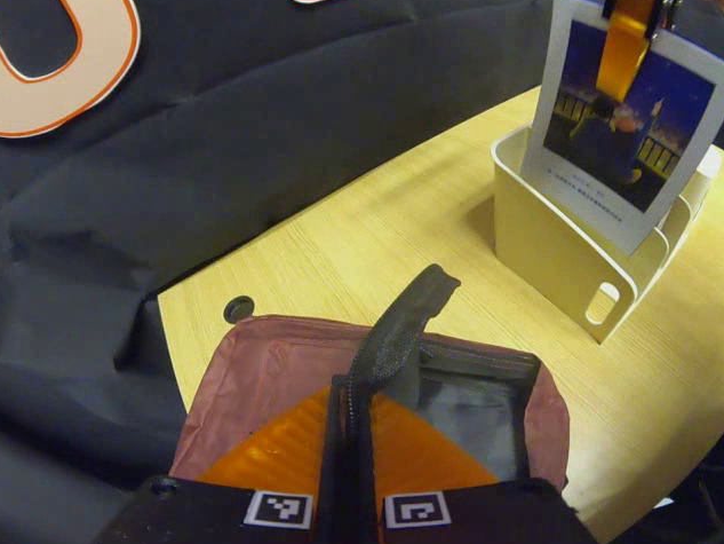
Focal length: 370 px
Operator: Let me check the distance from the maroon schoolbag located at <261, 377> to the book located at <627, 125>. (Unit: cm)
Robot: 45.9
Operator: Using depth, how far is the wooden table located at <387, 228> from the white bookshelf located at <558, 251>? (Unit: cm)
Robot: 29.5
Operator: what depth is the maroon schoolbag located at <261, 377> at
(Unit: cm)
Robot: 37.2
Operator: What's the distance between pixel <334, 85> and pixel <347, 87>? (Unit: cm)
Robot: 2.4
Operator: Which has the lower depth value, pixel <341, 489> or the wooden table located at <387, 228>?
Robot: pixel <341, 489>
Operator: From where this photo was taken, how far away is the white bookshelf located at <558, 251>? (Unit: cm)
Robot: 37.5
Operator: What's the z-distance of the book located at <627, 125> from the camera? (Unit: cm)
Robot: 22.9
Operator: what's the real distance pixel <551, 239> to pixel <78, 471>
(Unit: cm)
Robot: 80.1
